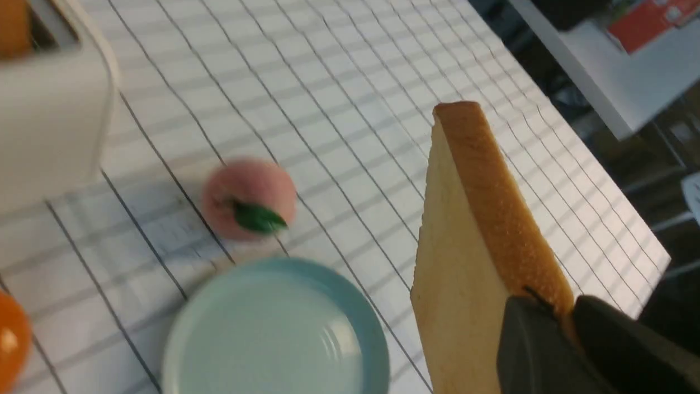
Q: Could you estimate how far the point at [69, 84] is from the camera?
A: 259mm.
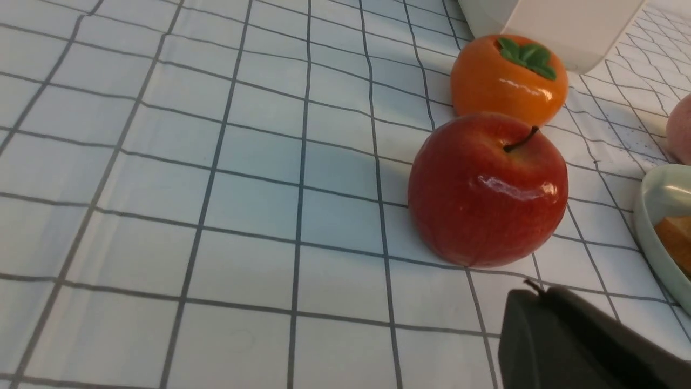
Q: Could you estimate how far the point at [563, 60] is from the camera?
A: 432mm.
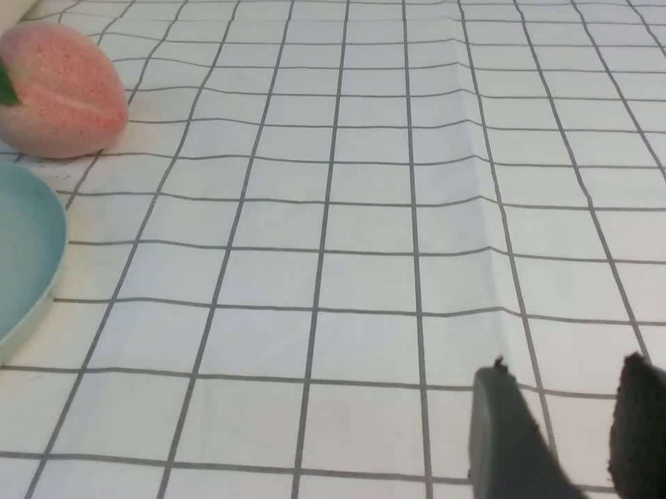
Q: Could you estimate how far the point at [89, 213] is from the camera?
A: 342mm.
